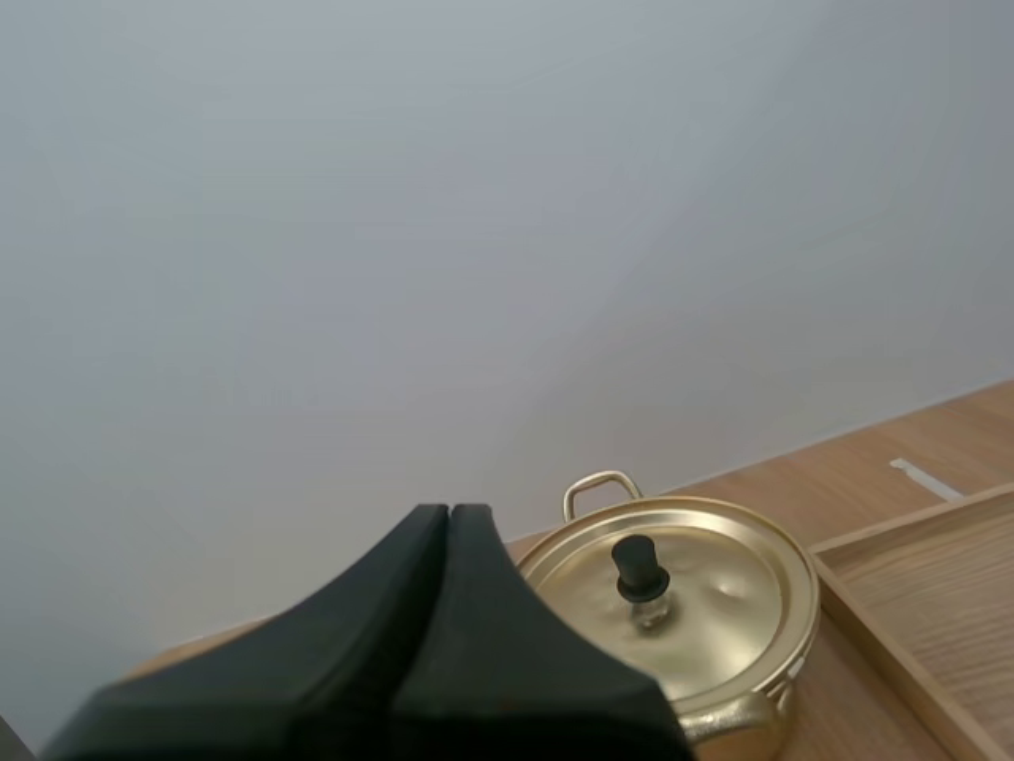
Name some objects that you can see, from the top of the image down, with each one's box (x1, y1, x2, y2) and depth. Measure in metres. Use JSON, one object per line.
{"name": "gold metal pot", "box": [518, 471, 819, 761], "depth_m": 0.305}
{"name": "wooden tray", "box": [811, 485, 1014, 761], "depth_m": 0.343}

